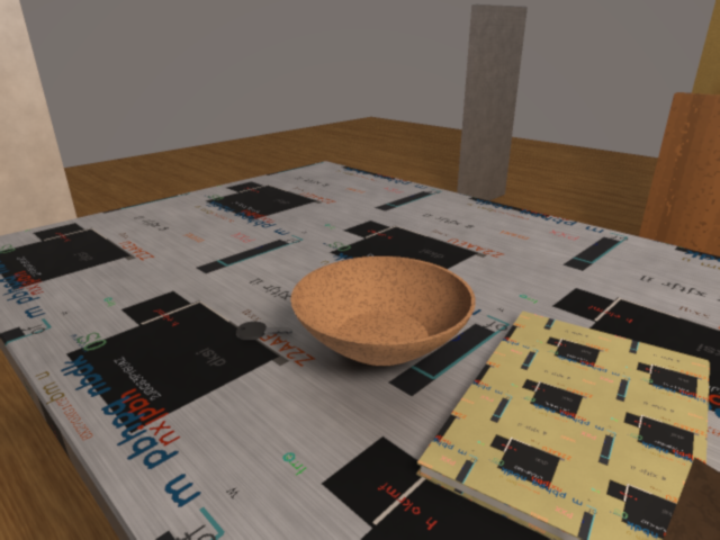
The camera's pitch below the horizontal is 26 deg.
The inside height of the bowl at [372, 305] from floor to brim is 4 centimetres.
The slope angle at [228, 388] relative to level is 0 deg.
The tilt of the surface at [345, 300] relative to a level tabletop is 45 deg.
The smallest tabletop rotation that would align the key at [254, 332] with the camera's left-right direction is 3 deg.
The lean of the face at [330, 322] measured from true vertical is 47 deg.
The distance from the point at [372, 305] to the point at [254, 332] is 10 centimetres.
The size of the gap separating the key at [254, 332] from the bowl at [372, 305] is 3 centimetres.
